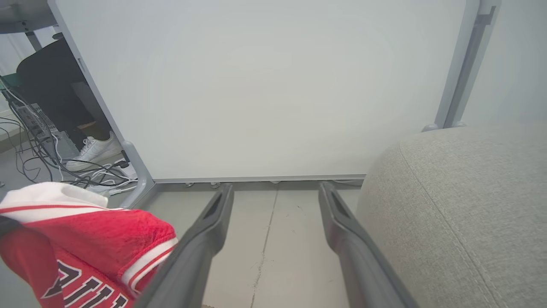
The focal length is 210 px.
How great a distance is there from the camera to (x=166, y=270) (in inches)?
2.54

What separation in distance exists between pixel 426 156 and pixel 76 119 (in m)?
1.520

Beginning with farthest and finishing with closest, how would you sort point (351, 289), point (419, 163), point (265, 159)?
point (265, 159), point (419, 163), point (351, 289)

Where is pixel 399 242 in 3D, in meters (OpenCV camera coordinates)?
(0.147, 0.082, 0.242)

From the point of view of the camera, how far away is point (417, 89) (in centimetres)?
53.2

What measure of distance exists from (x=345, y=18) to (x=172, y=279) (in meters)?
0.584

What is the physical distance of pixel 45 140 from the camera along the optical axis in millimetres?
1141

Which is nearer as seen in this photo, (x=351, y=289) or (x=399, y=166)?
(x=351, y=289)

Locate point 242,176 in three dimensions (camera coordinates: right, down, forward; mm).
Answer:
(-113, 18, 761)

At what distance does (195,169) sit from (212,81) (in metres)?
0.328

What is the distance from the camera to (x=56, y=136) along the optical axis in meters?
1.162

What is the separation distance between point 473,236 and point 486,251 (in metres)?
0.016

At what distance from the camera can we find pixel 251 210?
2.411 ft

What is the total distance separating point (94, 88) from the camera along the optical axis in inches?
24.52

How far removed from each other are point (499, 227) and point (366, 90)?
46.2cm

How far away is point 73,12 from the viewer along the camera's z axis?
1.666ft

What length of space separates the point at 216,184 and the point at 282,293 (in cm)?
50.2

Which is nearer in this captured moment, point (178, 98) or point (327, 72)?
point (327, 72)

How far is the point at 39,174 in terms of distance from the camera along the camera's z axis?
1111 millimetres

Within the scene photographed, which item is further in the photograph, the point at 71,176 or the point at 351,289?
the point at 71,176

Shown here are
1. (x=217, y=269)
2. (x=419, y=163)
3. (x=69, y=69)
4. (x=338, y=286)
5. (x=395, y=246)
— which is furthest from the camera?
(x=69, y=69)

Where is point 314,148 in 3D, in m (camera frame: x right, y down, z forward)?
(0.130, -0.073, 0.664)

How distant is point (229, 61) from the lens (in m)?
0.542
